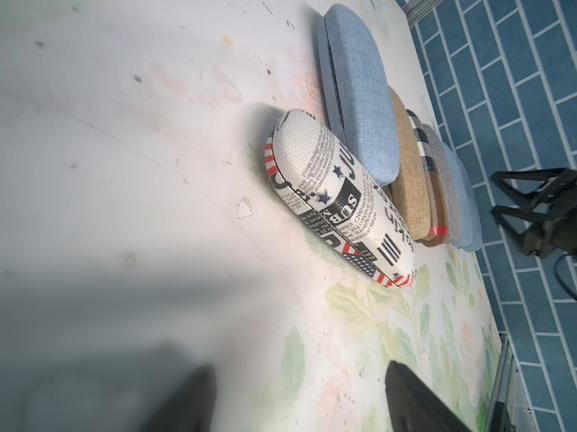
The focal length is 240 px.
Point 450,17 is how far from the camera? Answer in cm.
55.0
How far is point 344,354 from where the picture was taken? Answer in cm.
16.2
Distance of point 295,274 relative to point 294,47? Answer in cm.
18.1
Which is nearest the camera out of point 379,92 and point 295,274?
point 295,274
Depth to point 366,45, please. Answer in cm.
22.2
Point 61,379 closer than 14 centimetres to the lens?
yep
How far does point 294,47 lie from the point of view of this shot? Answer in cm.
21.5
